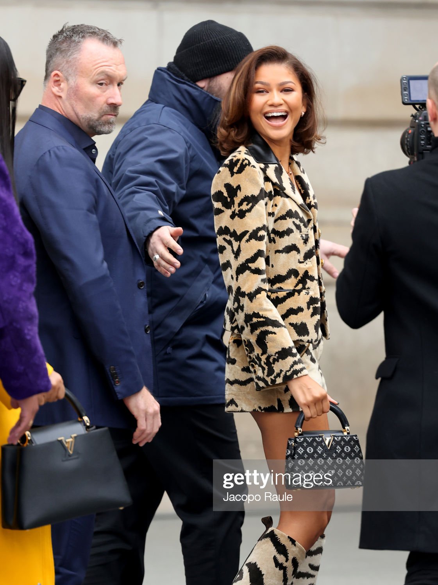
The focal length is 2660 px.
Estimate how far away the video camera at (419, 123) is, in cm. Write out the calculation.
Edges: (415, 75), (414, 161)
True size ≈ 30.9 cm
Size in pixels = √((415 - 414)² + (161 - 75)²) = 86 px
Depth = focal length × true size / size in pixels = 2660 × 30.9 / 86 = 955.7 cm
